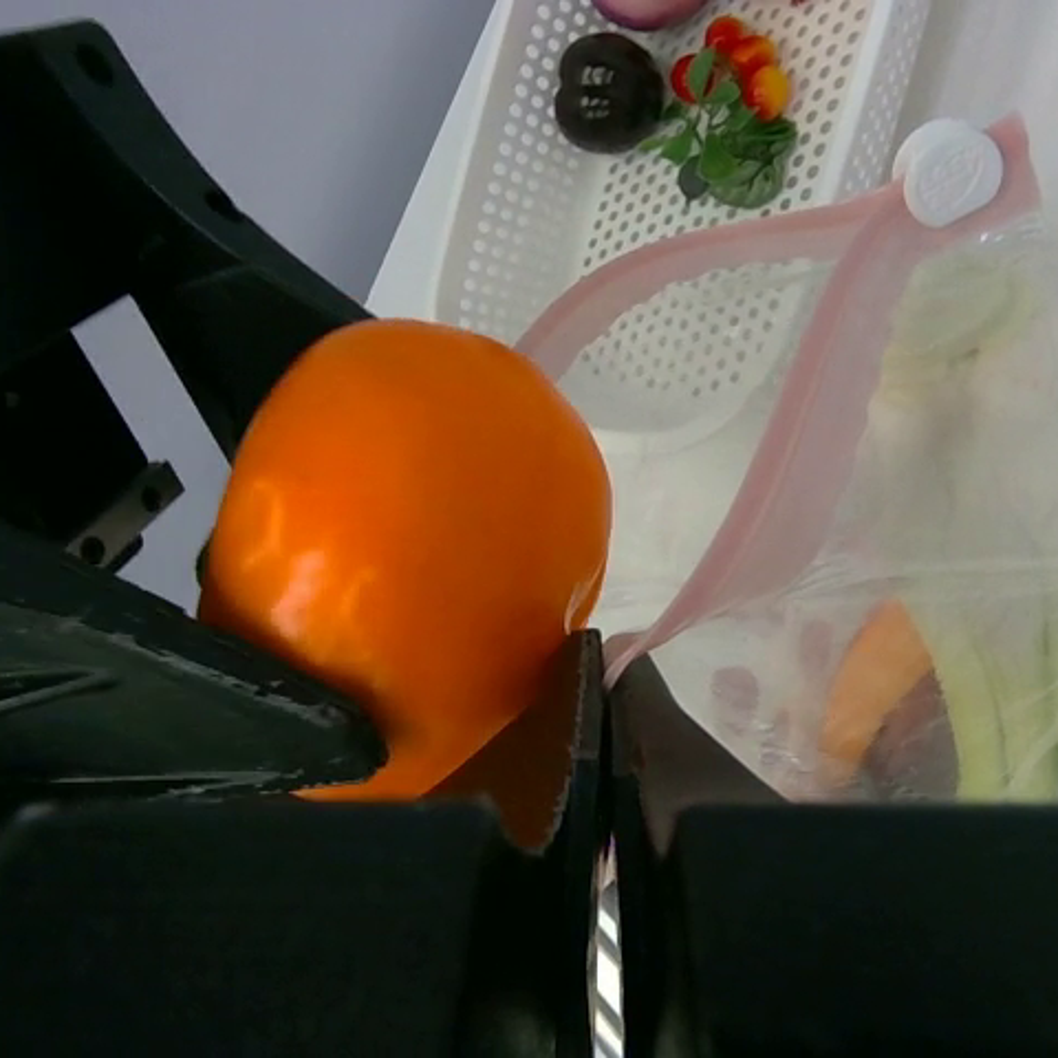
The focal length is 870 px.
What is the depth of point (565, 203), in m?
0.54
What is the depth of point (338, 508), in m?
0.12
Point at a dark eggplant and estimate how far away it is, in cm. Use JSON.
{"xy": [609, 91], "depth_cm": 48.4}
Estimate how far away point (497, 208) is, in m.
0.51
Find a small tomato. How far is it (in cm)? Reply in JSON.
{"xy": [770, 93], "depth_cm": 45.3}
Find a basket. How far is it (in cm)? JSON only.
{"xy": [563, 199], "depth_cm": 53.7}
